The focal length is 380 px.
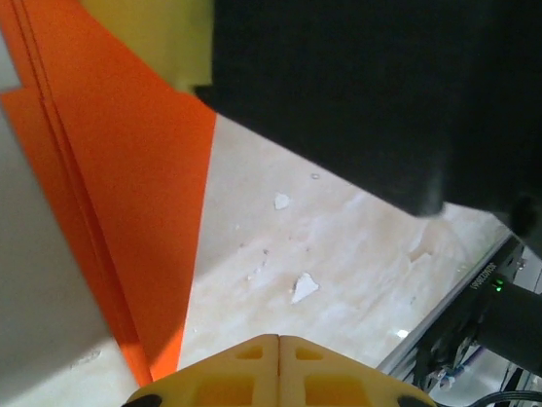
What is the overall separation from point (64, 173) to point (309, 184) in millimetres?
76

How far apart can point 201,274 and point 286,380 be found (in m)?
0.048

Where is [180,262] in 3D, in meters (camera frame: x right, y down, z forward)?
(-0.024, 0.016, 0.102)

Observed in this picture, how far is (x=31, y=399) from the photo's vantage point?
0.085 metres

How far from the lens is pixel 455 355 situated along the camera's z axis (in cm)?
29.6

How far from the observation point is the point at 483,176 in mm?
53

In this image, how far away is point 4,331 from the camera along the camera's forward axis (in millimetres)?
77

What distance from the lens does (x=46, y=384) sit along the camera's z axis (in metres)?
0.087

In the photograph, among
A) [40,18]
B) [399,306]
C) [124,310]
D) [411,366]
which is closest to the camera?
[40,18]

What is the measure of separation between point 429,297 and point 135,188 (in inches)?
9.02

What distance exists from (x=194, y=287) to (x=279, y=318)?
0.153 ft

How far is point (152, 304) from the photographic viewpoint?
0.328ft

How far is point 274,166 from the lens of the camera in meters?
0.116

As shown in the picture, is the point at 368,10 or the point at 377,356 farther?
the point at 377,356

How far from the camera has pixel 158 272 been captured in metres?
0.098

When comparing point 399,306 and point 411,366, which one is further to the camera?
point 411,366

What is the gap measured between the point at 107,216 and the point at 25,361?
1.42 inches

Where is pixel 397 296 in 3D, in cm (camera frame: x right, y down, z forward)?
(7.3, 5.3, 21.7)

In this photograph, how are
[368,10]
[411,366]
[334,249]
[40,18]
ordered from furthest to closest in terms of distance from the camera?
1. [411,366]
2. [334,249]
3. [40,18]
4. [368,10]

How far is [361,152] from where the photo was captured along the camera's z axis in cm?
4.8

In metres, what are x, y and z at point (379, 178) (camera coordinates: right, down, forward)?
(0.014, -0.003, 0.049)

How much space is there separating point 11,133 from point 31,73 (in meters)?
0.011
